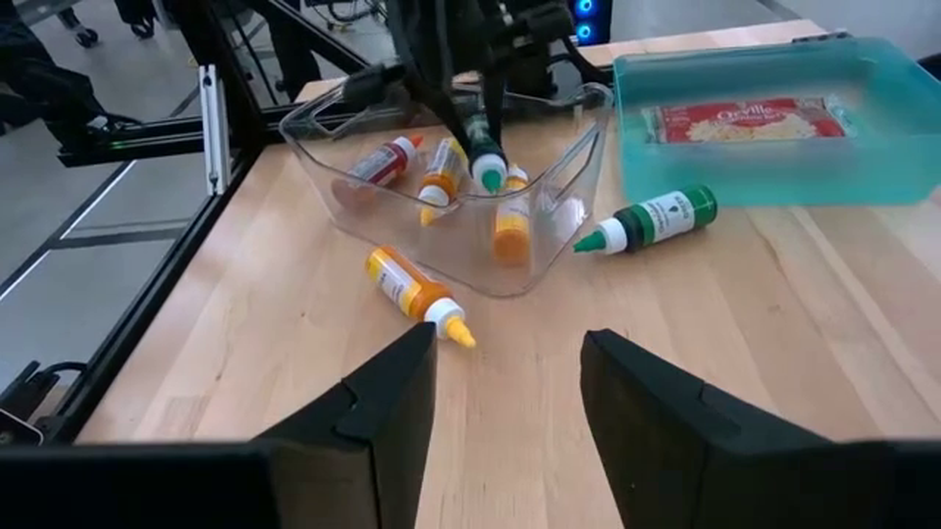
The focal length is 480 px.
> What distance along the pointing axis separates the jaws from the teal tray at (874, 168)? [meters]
About 0.275 m along the axis.
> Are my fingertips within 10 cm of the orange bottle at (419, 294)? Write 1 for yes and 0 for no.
0
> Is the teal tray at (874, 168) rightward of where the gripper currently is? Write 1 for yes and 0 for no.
1
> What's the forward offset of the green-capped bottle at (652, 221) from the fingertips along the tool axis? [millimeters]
265 mm forward.
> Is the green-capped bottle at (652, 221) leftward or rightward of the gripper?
Hmm, right.
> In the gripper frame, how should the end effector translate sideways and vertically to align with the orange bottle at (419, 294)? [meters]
Shift 0.047 m left and 0.087 m down.
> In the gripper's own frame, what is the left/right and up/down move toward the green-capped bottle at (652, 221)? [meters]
Go 0.132 m right and 0.045 m down.
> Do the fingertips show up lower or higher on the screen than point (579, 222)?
In the camera image, the fingertips appear lower than point (579, 222).
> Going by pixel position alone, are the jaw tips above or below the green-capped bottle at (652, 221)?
In the shot, the jaw tips are below the green-capped bottle at (652, 221).
